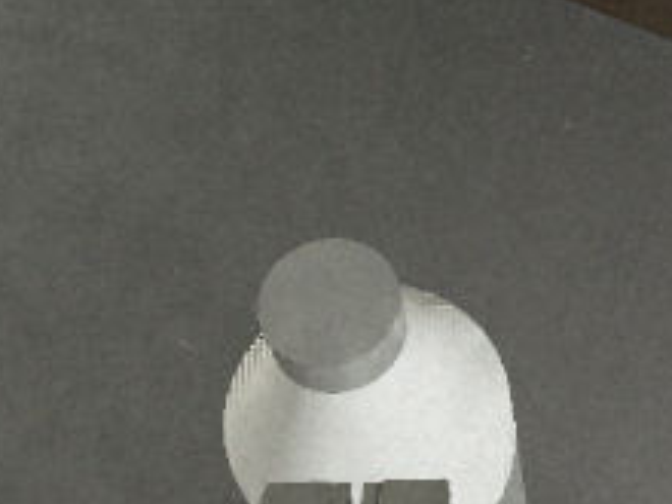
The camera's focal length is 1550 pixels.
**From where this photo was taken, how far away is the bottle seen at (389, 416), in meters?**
0.339 m.

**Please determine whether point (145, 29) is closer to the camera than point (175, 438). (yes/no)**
No.

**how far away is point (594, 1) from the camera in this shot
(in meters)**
1.092 m.

